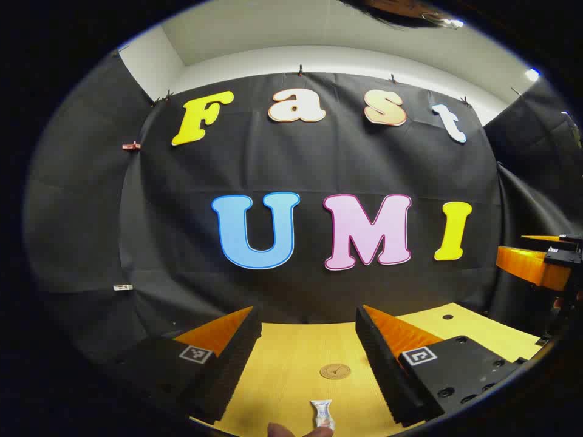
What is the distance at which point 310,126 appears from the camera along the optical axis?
74.1 centimetres

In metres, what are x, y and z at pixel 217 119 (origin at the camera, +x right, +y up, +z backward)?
(-0.363, 0.532, -0.772)

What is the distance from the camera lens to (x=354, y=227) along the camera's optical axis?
0.707 meters

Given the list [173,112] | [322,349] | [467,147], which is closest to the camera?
[322,349]

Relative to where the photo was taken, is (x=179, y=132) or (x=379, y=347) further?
(x=179, y=132)

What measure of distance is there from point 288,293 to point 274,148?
672 millimetres

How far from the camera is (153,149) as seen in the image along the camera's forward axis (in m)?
0.779

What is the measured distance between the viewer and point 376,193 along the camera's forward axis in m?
0.707

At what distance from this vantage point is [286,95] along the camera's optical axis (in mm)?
760

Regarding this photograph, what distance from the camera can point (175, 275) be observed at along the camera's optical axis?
0.717 meters

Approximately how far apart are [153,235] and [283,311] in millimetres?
702

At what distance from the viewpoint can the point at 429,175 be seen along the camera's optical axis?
0.664 metres

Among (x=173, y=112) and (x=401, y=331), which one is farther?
(x=173, y=112)

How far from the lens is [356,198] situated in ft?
2.331

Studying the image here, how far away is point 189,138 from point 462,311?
1.673 meters

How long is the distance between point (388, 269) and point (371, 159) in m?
0.523

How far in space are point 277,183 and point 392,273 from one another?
0.620 meters

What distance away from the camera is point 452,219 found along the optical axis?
0.655 m

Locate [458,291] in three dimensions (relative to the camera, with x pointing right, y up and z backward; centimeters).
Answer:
(85.4, -43.0, -65.6)

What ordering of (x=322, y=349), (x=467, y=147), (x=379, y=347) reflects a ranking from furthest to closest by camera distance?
(x=467, y=147)
(x=322, y=349)
(x=379, y=347)

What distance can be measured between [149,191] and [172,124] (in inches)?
16.98

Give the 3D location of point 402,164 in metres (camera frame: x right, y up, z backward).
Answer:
(0.459, 0.263, -0.694)
